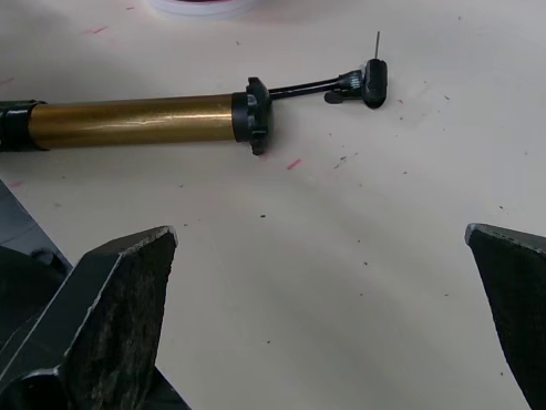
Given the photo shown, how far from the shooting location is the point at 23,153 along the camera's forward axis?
28.2 centimetres

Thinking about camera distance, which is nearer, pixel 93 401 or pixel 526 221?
pixel 93 401

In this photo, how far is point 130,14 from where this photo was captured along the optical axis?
0.377 metres

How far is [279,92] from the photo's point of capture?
298mm

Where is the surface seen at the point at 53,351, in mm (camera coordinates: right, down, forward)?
(-29, 19, 57)

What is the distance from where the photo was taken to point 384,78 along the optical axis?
11.16 inches

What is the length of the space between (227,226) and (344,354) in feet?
0.305

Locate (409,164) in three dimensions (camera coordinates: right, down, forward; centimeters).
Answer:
(8.3, -2.5, 26.3)

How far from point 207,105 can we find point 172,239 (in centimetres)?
16.8

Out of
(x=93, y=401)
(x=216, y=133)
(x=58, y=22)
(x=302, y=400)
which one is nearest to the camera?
(x=93, y=401)

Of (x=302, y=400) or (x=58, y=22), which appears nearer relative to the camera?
(x=302, y=400)

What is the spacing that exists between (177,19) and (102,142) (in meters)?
0.158

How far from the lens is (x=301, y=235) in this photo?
0.237m

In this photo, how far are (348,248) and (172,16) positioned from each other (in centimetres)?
26.5

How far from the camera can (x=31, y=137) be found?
268 mm

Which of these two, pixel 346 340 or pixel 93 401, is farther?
pixel 346 340

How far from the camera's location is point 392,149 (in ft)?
0.889

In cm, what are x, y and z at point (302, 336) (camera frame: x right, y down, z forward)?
(1.4, 6.2, 20.4)

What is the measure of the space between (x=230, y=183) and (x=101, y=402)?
20.2 cm

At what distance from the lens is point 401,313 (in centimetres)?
20.5

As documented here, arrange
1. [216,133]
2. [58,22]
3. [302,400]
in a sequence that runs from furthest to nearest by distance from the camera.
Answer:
[58,22]
[216,133]
[302,400]

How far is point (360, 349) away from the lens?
0.197 metres

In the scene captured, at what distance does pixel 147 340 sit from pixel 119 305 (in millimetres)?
15
